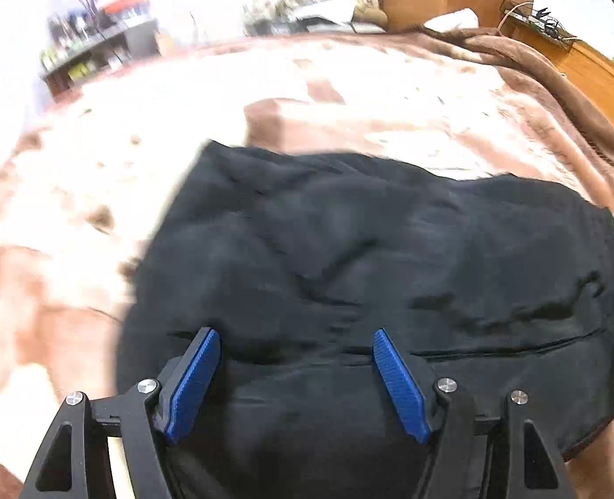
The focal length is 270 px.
Quick one: depth of the black padded jacket at (367,258)?
Around 5.9 inches.
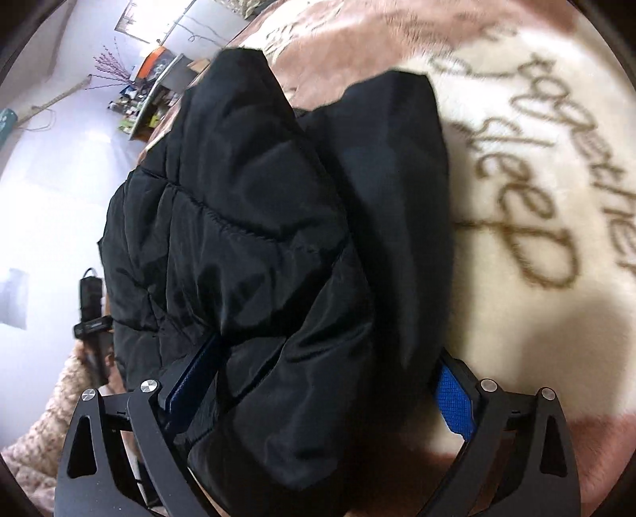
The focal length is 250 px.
Quick one: depth of the surface at (198,208)?
Around 3.4 inches.
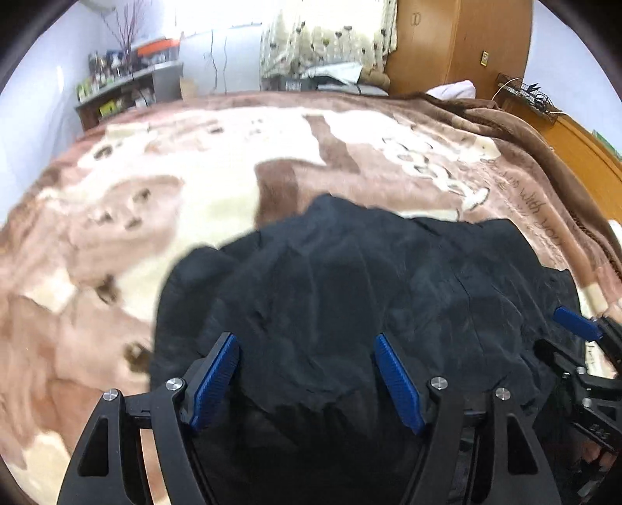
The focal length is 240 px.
Quick one: depth of the surface at (456,134)?
Around 23.6 inches.
